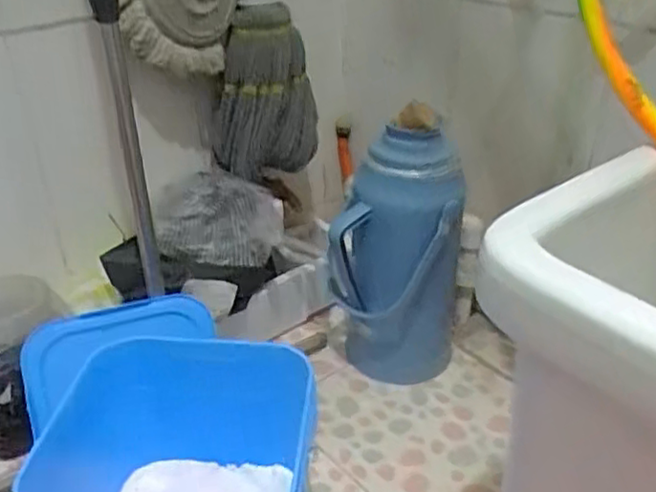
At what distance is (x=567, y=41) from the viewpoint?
89.8cm

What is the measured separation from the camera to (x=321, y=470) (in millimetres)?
860

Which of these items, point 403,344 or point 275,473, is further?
point 403,344

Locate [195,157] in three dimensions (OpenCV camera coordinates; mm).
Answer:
(-229, -153, 1149)

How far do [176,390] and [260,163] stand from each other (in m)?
0.49

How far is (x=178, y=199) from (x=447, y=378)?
493mm

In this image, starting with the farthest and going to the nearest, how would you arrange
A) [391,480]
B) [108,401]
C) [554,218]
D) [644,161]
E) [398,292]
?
[398,292] > [391,480] > [108,401] > [644,161] > [554,218]

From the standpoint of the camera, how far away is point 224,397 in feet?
2.50

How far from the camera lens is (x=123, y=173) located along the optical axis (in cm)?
101.6

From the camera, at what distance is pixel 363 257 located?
99.0cm

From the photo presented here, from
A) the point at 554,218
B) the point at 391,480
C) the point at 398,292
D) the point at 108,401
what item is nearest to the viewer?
the point at 554,218

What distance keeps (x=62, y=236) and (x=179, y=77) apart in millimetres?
312

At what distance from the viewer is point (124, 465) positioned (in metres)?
0.79

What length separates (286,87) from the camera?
1005 millimetres

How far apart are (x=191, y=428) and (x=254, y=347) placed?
141mm

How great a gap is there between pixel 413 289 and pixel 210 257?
309 mm

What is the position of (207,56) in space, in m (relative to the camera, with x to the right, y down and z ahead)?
(-0.201, -0.317, 1.115)

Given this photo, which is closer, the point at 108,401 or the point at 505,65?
the point at 108,401

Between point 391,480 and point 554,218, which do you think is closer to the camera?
point 554,218

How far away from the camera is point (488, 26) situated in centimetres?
102.9

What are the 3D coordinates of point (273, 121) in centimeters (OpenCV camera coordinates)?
(-8.3, -19.1, 101.9)

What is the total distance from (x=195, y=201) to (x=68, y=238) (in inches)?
9.18

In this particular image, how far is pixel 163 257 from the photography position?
3.278 feet
